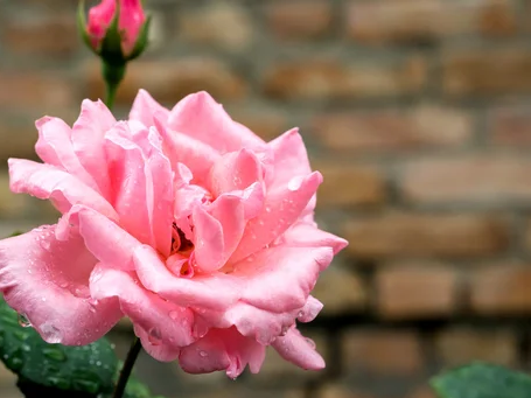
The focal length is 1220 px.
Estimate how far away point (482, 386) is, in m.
0.562
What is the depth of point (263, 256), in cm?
37.9
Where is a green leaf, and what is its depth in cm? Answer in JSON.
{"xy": [49, 356], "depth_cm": 41.5}
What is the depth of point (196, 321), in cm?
35.5
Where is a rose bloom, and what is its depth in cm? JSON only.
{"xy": [170, 235], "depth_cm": 36.6}
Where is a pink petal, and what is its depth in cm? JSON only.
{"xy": [50, 285], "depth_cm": 35.5}
